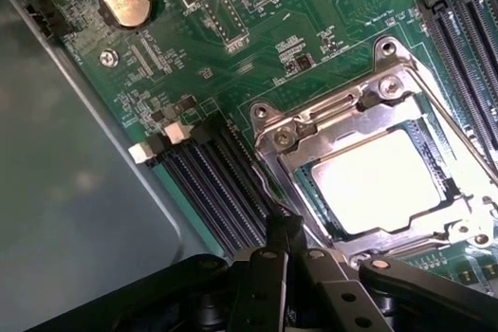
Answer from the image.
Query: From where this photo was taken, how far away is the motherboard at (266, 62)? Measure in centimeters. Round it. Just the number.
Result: 15
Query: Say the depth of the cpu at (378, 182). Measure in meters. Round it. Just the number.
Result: 0.15
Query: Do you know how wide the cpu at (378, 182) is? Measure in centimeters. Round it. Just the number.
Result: 4
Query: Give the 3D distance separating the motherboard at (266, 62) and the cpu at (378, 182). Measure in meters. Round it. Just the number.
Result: 0.07
